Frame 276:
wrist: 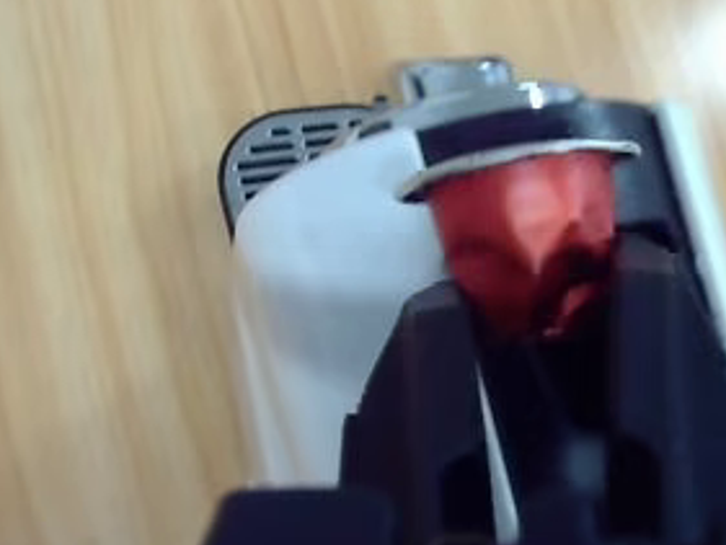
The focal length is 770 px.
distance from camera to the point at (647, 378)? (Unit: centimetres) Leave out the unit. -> 8.4
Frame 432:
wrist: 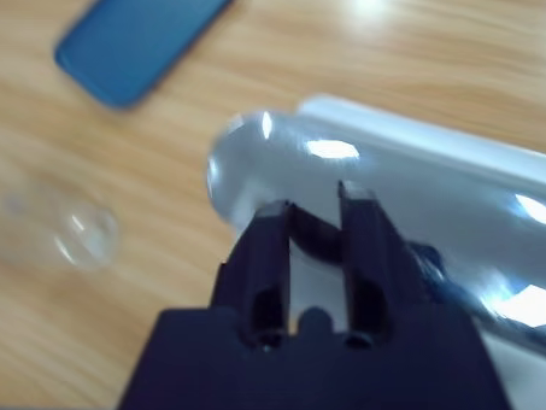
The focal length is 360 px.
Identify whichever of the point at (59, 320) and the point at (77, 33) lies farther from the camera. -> point at (77, 33)
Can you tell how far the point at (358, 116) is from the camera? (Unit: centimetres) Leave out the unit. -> 13.4
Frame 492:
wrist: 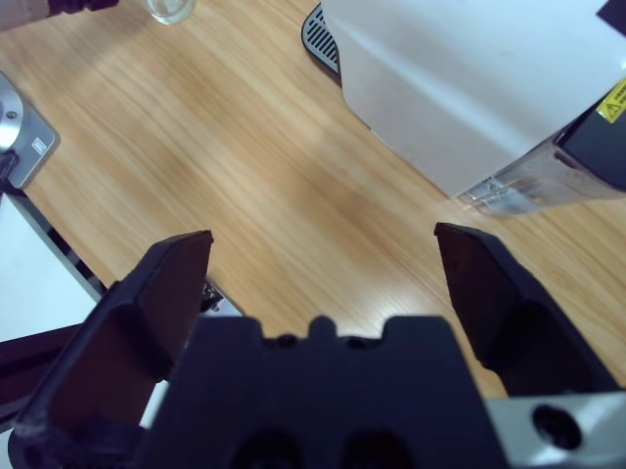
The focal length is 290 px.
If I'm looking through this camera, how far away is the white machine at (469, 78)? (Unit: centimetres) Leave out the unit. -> 17.8
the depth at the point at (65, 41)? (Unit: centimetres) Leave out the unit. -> 40.7
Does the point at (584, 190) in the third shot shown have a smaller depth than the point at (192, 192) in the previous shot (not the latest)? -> Yes.
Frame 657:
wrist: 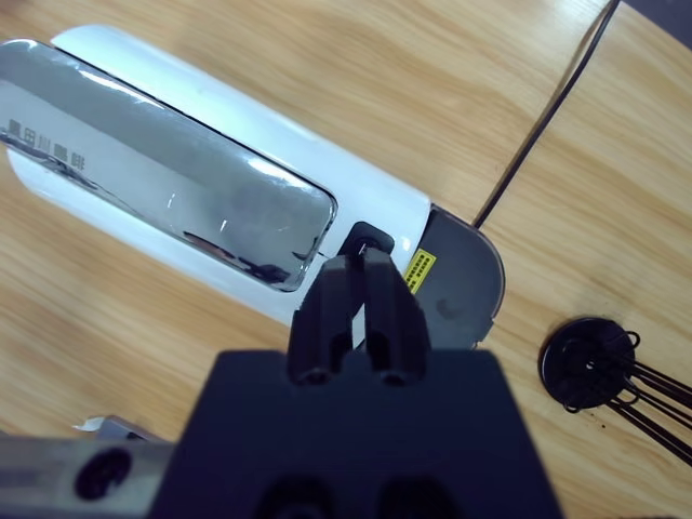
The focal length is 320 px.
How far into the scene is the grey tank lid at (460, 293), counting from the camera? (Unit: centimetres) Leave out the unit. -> 19.8
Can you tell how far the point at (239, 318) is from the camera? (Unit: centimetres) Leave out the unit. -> 37.6
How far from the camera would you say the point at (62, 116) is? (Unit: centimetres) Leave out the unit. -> 13.5
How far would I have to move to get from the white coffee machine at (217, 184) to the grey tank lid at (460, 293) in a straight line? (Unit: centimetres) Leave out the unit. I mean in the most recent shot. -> 14.7
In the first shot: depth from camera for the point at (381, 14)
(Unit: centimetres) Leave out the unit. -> 37.4
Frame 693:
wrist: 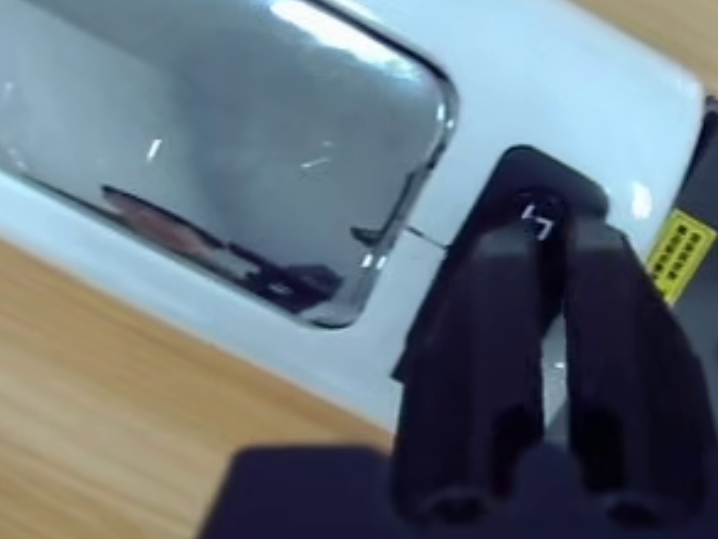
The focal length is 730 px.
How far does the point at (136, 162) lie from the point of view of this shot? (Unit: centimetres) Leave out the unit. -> 13.6
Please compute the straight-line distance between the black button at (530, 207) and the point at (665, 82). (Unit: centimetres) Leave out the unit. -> 3.6
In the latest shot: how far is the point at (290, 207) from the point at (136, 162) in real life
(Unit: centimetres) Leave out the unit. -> 2.7
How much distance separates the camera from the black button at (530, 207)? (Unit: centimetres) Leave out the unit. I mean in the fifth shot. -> 11.9
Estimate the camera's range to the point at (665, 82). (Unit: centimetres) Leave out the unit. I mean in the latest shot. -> 12.3
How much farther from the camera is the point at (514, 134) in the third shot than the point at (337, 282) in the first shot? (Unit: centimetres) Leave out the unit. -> 4.5
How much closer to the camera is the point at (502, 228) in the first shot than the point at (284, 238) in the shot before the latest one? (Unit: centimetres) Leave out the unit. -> 3.0
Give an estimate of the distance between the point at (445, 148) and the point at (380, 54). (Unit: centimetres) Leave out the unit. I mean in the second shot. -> 30.6
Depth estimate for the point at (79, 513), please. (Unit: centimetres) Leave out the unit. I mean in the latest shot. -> 41.4
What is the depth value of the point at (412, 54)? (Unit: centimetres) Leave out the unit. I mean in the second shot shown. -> 37.1
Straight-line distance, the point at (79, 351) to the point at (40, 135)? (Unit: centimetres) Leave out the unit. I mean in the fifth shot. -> 27.8
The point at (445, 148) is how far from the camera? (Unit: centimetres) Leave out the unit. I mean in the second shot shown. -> 11.8
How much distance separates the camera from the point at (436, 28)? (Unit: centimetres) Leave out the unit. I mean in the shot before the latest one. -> 33.6
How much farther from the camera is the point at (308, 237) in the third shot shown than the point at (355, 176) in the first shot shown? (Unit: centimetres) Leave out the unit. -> 22.1
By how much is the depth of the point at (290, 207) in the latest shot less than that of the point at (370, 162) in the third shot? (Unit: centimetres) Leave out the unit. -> 21.9
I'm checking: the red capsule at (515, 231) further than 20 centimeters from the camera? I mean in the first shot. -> No.
